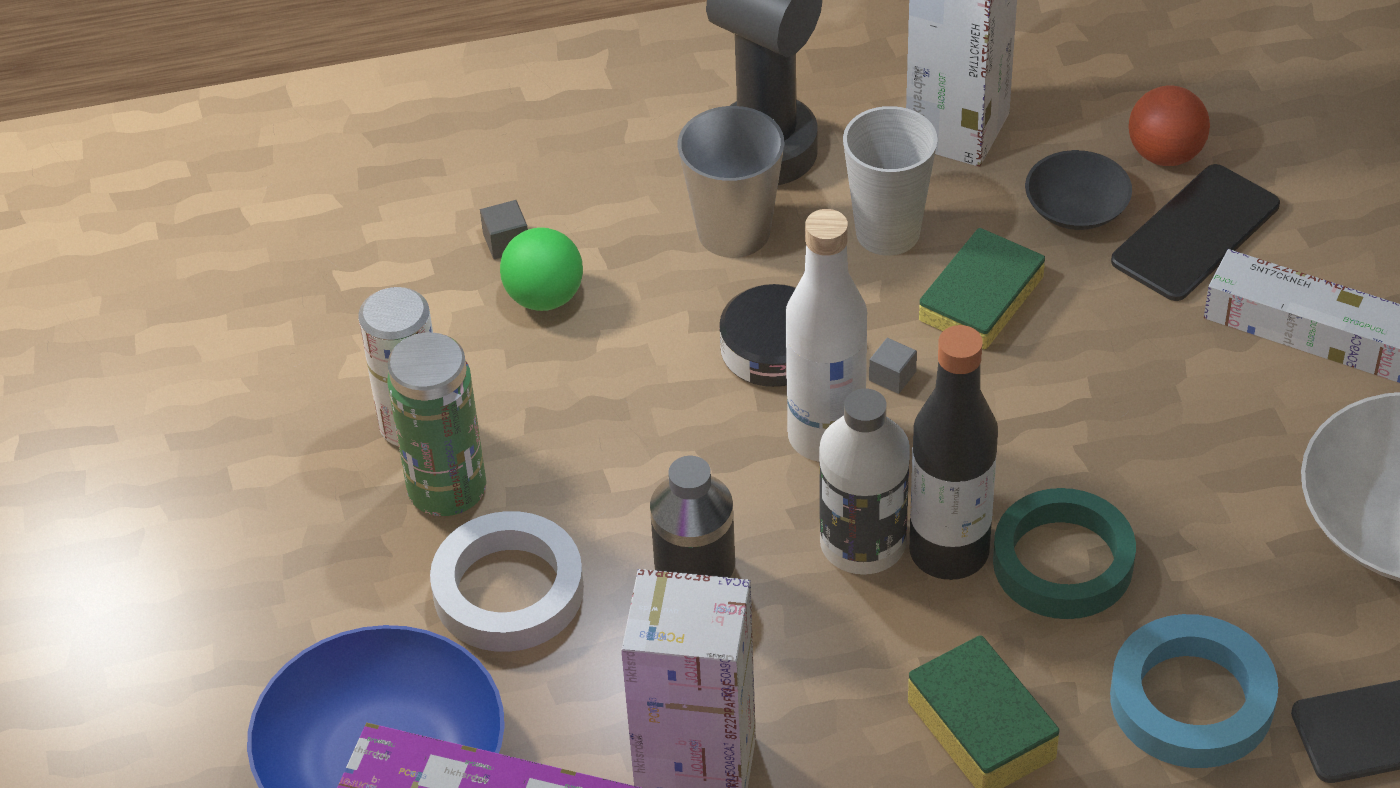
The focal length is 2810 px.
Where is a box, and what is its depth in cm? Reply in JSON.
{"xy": [690, 681], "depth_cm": 183.2}
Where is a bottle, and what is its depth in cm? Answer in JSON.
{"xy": [953, 464], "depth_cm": 197.5}
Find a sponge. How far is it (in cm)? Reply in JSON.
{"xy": [983, 715], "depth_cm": 195.3}
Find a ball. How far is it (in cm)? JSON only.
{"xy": [541, 269], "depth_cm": 221.8}
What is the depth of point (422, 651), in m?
2.022
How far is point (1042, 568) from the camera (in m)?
2.081
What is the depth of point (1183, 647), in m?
2.016
